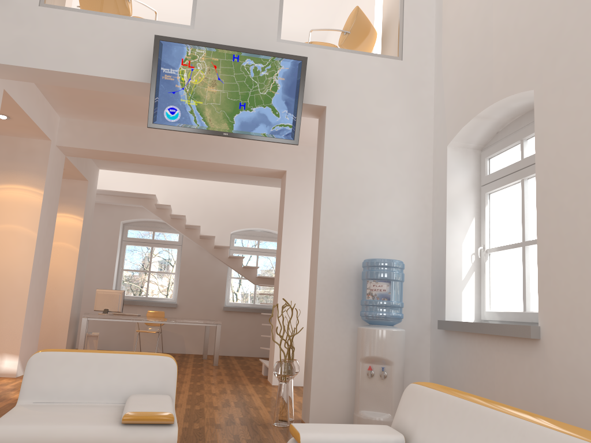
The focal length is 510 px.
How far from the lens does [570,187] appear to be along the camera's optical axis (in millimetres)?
3116

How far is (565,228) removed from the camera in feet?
10.2

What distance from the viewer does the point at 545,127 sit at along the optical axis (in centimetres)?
341

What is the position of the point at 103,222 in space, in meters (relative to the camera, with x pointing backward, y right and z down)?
(-10.63, -4.00, 0.03)

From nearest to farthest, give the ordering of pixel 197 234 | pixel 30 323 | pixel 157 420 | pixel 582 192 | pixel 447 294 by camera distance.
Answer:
1. pixel 157 420
2. pixel 582 192
3. pixel 447 294
4. pixel 30 323
5. pixel 197 234

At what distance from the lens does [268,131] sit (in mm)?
4783

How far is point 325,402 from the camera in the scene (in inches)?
179

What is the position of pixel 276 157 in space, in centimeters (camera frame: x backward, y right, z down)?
(-740, -28, -92)

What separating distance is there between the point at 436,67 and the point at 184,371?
18.1 ft

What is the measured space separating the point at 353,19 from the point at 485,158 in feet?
6.41

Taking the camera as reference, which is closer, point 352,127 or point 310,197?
point 352,127

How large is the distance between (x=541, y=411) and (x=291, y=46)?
150 inches

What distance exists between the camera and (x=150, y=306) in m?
10.5

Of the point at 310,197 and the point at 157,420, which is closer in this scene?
the point at 157,420

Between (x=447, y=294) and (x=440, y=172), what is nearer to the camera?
(x=447, y=294)

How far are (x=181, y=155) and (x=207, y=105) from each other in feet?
8.57

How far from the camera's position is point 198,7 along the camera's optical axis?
4946 mm

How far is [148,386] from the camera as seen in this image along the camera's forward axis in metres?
3.24

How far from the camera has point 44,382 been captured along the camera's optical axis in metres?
3.10

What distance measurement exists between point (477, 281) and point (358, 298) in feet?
3.56

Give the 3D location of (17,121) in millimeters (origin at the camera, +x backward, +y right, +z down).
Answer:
(-6040, -3280, -1175)

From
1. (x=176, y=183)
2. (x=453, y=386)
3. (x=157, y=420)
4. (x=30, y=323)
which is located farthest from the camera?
(x=176, y=183)

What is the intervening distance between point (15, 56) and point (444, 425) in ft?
15.0
